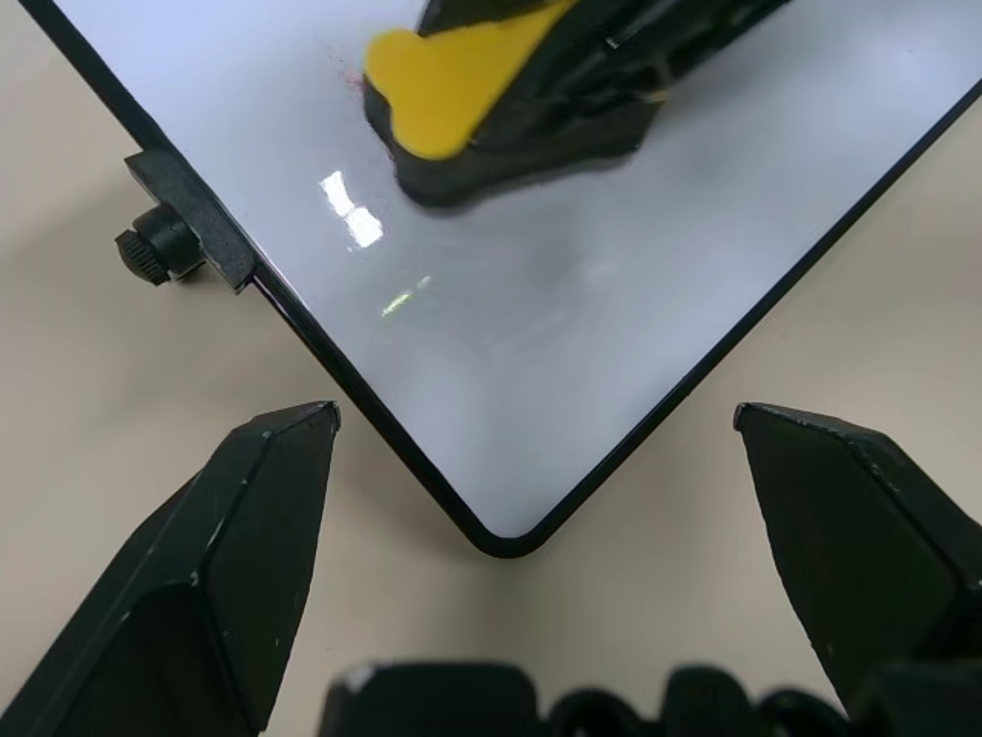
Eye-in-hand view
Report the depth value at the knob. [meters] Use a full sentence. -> Along the camera's viewing axis, the knob is 0.121 m out.
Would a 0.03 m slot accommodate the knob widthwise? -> Yes.
